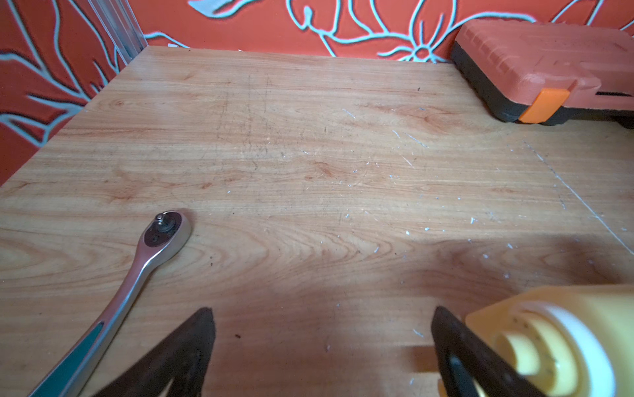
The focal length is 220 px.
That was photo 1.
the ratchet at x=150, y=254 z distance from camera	16 centimetres
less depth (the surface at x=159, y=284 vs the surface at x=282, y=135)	the surface at x=159, y=284
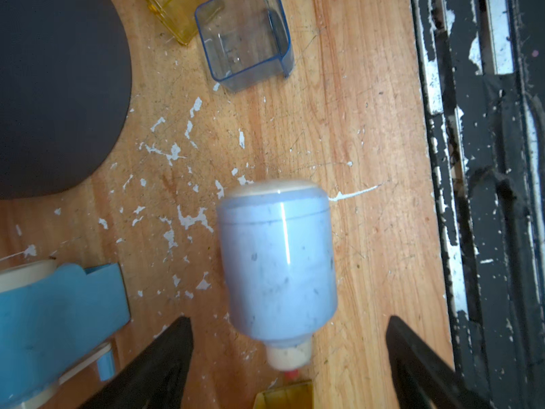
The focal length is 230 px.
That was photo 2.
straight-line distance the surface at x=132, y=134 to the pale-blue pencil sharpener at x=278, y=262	17 centimetres
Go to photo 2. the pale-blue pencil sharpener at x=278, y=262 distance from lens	9 centimetres
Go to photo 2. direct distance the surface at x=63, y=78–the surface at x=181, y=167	8 centimetres
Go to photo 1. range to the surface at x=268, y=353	14 centimetres
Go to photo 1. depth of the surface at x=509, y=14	36 centimetres
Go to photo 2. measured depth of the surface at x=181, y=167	19 centimetres
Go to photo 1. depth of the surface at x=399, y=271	17 centimetres
